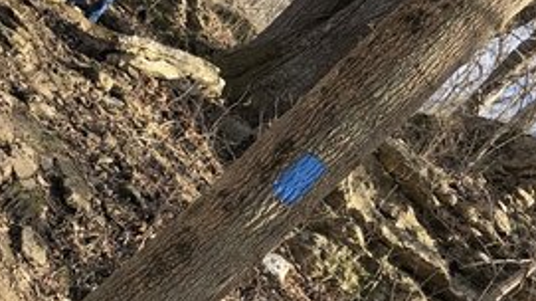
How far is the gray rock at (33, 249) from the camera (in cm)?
607.4
